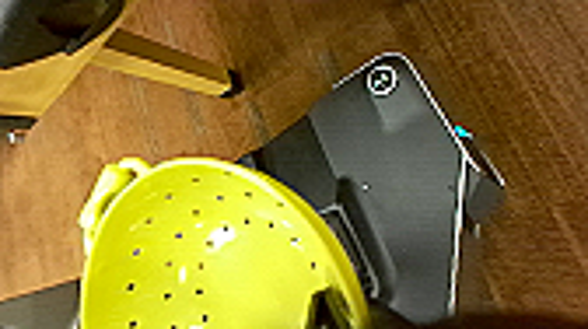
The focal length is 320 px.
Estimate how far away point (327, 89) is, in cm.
96.3
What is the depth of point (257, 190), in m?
0.158
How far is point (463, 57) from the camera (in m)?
0.755
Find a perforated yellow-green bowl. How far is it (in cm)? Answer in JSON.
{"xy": [215, 250], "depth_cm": 16.7}
